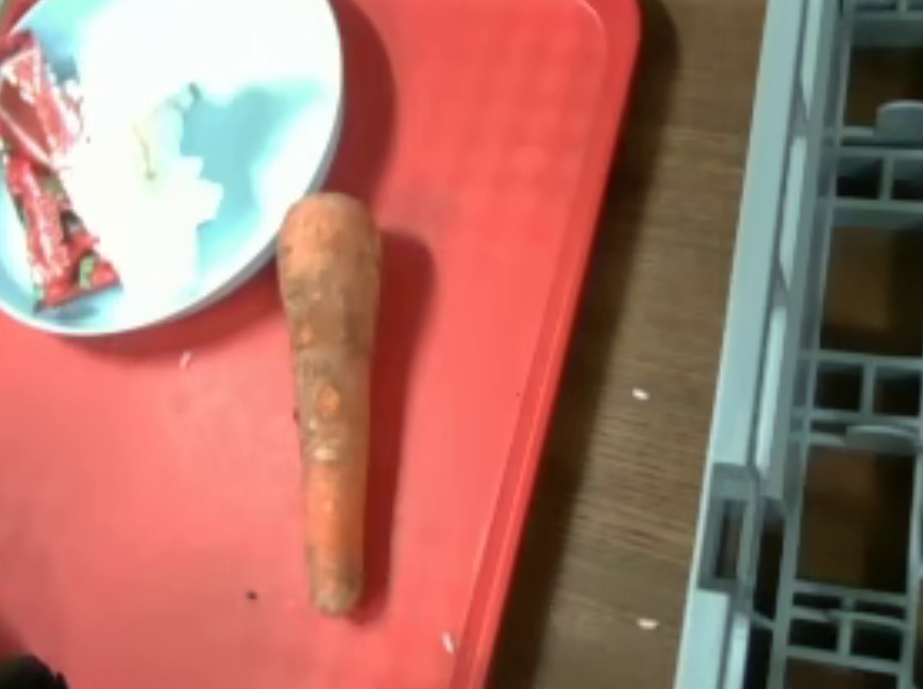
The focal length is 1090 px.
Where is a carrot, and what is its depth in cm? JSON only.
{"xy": [328, 234], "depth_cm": 37.5}
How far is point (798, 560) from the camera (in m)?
0.330
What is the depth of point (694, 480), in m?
0.350
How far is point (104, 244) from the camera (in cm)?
42.6
